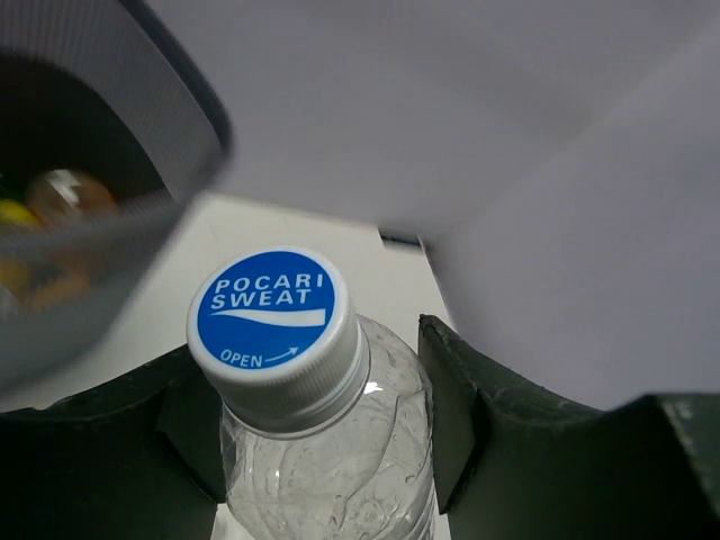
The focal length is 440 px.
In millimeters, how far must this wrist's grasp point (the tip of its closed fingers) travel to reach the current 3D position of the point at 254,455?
55

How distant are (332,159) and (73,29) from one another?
386 mm

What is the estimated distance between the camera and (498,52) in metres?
0.58

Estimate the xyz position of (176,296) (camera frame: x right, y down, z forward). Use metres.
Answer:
(-0.215, 0.027, 0.540)

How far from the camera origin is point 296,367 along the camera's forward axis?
0.08m

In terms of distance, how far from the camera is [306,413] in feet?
0.29

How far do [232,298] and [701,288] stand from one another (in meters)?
0.70

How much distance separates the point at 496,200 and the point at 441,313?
24.0 cm

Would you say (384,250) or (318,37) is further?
(384,250)

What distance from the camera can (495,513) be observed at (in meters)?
0.07

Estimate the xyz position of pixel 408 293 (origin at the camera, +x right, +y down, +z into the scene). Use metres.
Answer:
(0.104, 0.034, 0.802)

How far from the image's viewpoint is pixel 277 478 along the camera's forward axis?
104 mm

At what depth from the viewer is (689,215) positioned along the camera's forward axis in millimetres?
600

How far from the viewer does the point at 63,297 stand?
30.2cm

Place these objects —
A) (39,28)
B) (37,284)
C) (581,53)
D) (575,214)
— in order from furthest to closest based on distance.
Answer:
(575,214) > (581,53) > (39,28) > (37,284)

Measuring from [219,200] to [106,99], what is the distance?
0.948ft

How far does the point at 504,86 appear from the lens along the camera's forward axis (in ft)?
2.10

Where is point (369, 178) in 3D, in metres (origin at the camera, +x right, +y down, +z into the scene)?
(0.030, -0.161, 0.742)

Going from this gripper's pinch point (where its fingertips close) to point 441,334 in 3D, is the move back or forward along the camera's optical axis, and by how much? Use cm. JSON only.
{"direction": "back", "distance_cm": 3.0}

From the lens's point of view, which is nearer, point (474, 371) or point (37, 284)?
point (474, 371)

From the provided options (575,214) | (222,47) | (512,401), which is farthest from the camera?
(575,214)

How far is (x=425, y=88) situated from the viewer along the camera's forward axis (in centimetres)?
60.6

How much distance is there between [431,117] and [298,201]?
0.25 meters

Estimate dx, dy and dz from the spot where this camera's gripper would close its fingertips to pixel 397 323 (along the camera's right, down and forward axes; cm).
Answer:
(8.3, 6.6, 59.5)

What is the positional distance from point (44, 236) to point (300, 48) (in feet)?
1.27

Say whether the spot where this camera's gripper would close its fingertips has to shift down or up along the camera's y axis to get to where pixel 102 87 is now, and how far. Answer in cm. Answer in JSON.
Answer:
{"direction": "up", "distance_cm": 17.3}

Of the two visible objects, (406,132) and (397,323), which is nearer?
(406,132)
